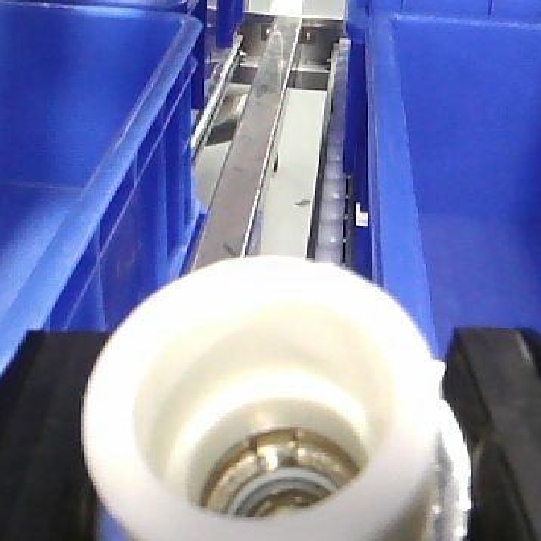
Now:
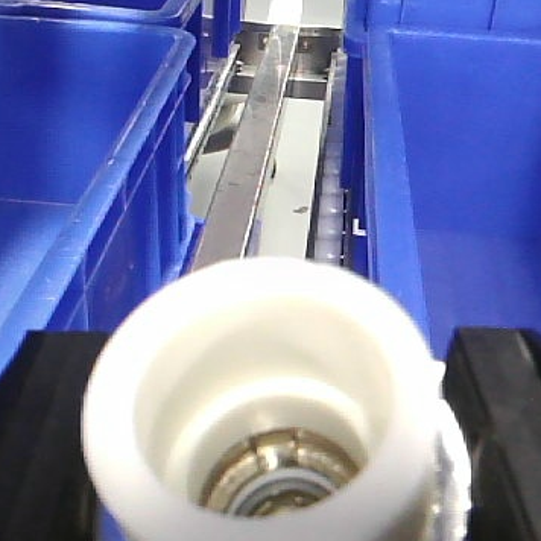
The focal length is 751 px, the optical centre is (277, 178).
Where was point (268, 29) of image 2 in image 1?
[271, 20]
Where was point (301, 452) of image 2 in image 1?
moved
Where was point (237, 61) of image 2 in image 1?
[241, 52]
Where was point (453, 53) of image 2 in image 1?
[454, 39]
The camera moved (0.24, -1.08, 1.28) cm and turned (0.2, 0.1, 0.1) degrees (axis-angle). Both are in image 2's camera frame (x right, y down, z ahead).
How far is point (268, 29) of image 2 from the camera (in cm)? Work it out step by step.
In image 1: (271, 20)
Lens distortion: small
Without the rotation = (271, 20) rotated by (-0.2, -0.1, -0.1) degrees = (269, 23)
Shift in y = 23 - 29 = -6 px, too small to triangulate
Depth ~ 103.1 cm
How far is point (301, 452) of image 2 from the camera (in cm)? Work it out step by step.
In image 1: it moved, so can't triangulate
Depth ~ 10.8 cm
